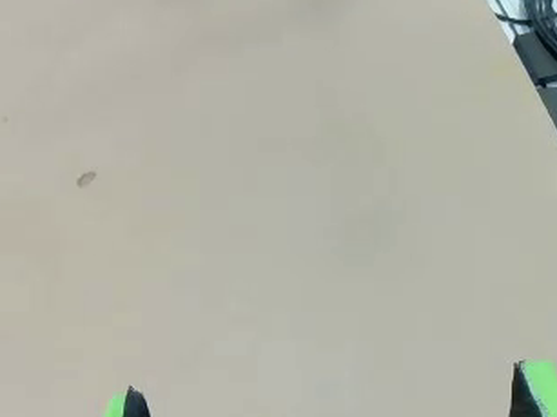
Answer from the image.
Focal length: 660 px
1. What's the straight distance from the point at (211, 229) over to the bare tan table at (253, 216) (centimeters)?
3.1 centimetres
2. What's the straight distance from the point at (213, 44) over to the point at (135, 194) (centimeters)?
14.5 centimetres
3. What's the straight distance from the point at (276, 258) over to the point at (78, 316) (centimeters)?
14.4 centimetres
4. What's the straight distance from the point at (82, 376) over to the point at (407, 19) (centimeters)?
37.8 centimetres
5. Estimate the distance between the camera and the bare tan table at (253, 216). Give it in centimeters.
46.3 centimetres
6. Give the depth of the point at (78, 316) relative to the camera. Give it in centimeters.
44.0 centimetres
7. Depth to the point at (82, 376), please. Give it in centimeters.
42.4 centimetres
